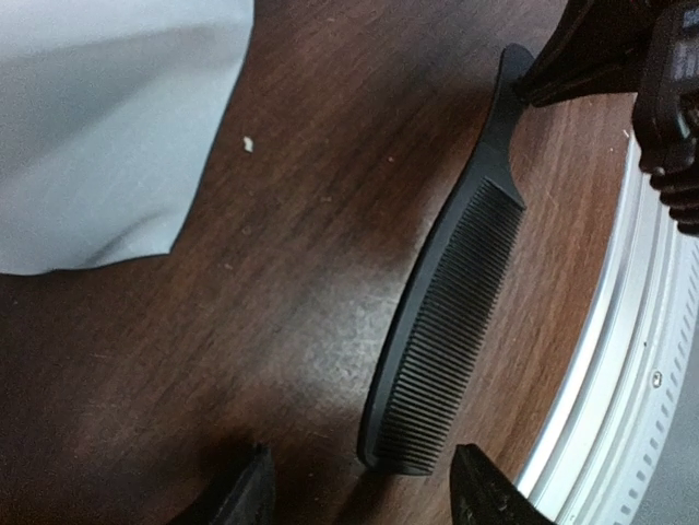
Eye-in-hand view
Which horizontal and vertical shift centers the end effector on the black comb located at (426, 365)?
Translate 2.1 cm right and 1.0 cm up.
What is the distance between the camera and the black comb located at (426, 365)?
That's 11.8 cm.
